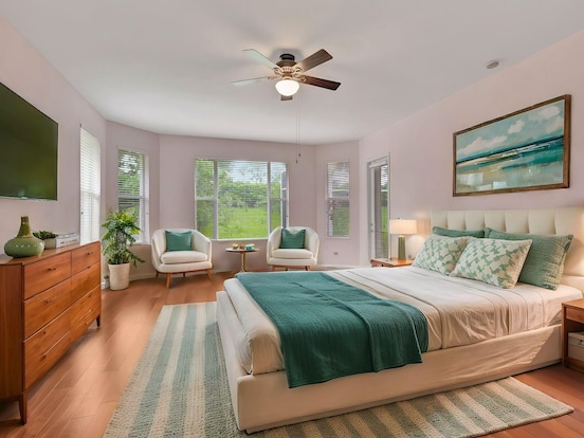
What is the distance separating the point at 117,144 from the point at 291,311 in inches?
188

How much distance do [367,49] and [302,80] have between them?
638 mm

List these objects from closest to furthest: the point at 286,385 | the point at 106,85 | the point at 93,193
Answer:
the point at 286,385 → the point at 106,85 → the point at 93,193

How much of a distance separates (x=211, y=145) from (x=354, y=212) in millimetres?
3075

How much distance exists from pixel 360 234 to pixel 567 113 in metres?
4.00

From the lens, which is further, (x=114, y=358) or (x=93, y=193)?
(x=93, y=193)

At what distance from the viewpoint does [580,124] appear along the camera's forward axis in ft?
8.34

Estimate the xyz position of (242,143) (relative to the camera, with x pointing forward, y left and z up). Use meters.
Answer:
(6.51, 0.96, 1.49)

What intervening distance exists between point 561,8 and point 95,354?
441 centimetres

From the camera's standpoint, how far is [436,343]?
201 centimetres

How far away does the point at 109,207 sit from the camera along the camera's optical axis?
5.33 m

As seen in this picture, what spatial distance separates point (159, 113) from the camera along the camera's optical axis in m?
4.84

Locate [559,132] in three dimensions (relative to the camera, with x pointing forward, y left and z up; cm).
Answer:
(268, -229, 74)

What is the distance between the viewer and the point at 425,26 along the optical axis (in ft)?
8.13

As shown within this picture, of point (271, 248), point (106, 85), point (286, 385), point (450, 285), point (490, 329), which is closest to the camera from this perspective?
point (286, 385)

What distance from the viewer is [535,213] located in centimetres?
280

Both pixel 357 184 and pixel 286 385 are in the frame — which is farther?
pixel 357 184

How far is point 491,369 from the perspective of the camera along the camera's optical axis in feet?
7.05

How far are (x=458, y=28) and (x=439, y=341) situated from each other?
2331mm

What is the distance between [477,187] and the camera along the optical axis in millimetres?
3508

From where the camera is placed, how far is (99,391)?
86.8 inches

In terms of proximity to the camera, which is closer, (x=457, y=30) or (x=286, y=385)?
(x=286, y=385)

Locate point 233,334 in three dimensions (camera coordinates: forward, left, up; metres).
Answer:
(2.10, 0.37, -0.74)
